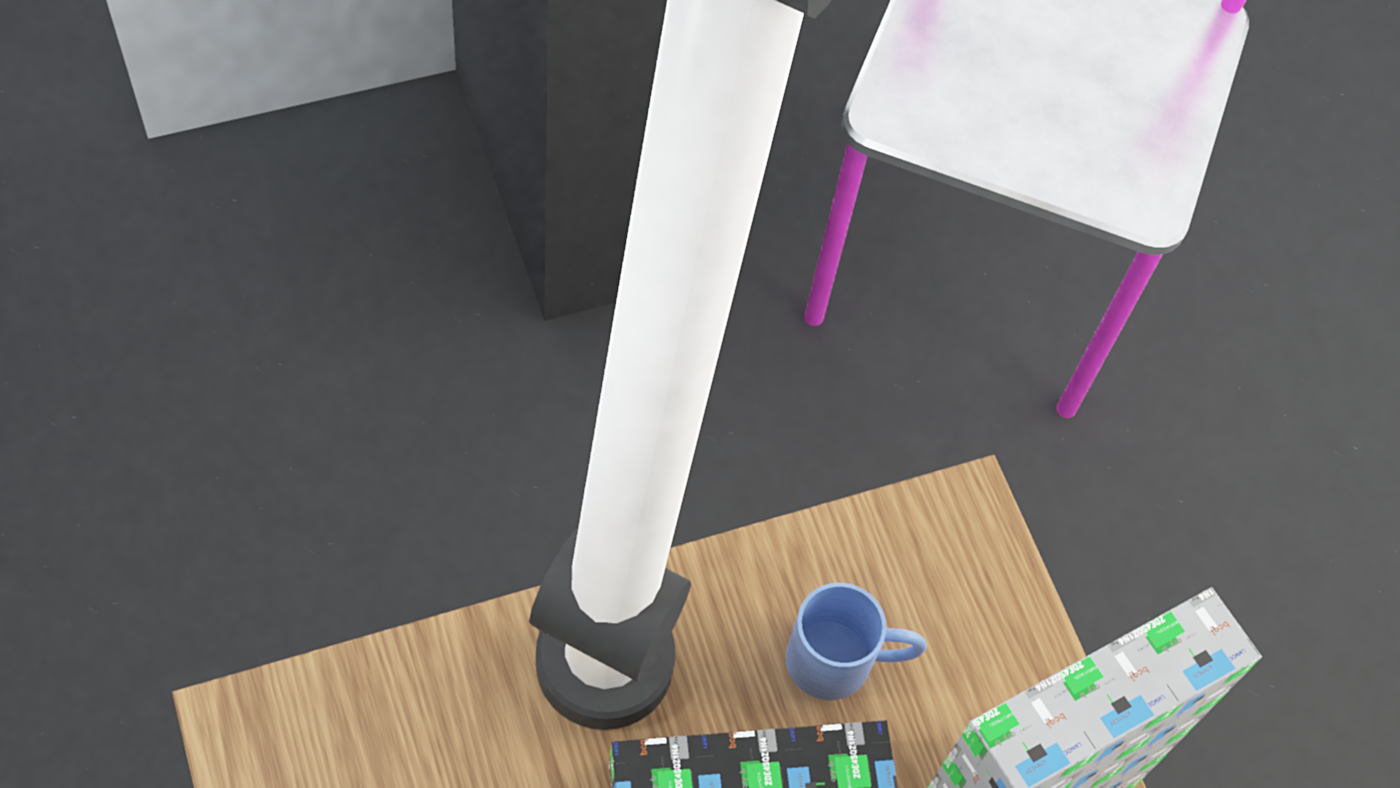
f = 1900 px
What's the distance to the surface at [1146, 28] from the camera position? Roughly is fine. roughly 2.4 meters
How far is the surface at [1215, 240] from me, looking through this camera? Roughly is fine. roughly 2.8 meters
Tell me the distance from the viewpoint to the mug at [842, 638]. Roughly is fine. roughly 1.5 meters
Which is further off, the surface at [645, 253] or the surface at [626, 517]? the surface at [626, 517]
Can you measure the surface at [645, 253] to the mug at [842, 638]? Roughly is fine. roughly 0.6 meters
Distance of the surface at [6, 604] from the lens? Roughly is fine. roughly 2.4 meters
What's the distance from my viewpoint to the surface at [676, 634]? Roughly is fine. roughly 1.5 meters
